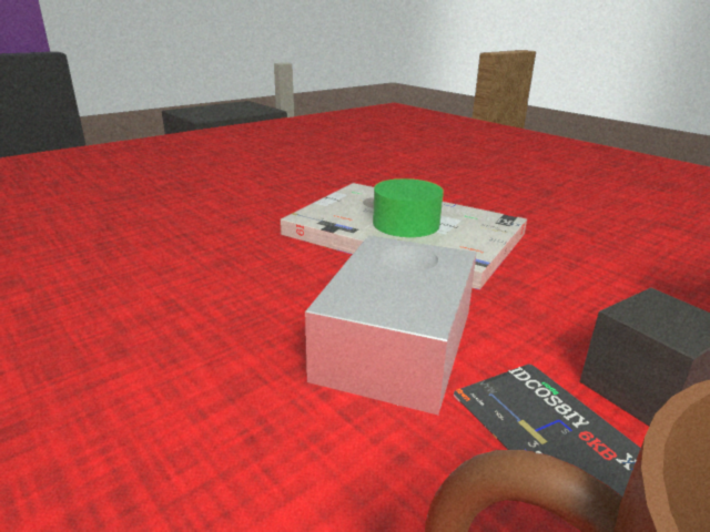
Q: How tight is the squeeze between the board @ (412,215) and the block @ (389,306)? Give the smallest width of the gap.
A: 3.4 cm
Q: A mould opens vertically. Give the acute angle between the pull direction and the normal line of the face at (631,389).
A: 90 degrees
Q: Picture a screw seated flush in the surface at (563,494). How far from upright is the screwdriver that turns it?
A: 56 degrees
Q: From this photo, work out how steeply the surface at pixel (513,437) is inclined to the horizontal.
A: 0 degrees
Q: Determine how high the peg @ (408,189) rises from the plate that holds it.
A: 3.0 cm
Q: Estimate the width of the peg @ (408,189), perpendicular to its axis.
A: 5.5 cm
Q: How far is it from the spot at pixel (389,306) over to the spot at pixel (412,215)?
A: 15.3 cm
